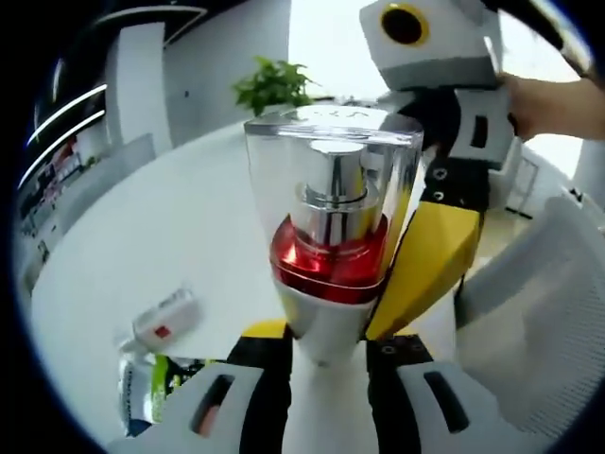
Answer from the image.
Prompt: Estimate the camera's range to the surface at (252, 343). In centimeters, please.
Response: about 7.6 cm

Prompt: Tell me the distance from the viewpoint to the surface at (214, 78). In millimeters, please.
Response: about 1706 mm

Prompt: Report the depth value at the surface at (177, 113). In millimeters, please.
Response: about 1986 mm

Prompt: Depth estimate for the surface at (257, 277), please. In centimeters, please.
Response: about 20.8 cm

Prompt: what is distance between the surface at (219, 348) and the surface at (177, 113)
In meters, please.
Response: about 3.327 m

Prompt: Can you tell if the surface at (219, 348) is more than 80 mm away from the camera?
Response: yes

